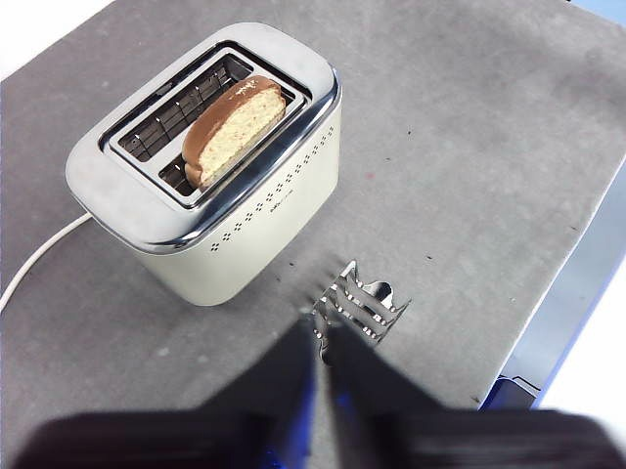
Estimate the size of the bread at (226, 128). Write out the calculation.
Physical span ≈ 10.9 cm
Endpoints: (185, 167), (276, 83)
Apparent span = √((276 − 185)² + (167 − 83)²) = 124 px
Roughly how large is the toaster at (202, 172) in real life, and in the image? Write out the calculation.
Physical span ≈ 25.2 cm
Endpoints: (129, 246), (320, 55)
Apparent span = √((320 − 129)² + (246 − 55)²) = 270 px
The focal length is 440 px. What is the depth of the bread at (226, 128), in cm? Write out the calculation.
Distance from the camera = focal length × physical span ÷ apparent span = 440 × 10.9 ÷ 124 = 38.7 cm
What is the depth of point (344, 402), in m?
0.093
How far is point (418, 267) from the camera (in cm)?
53.2
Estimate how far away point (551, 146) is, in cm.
60.2
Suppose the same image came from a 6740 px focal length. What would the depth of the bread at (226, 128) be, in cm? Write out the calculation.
Distance from the camera = focal length × physical span ÷ apparent span = 6740 × 10.9 ÷ 124 = 592.5 cm
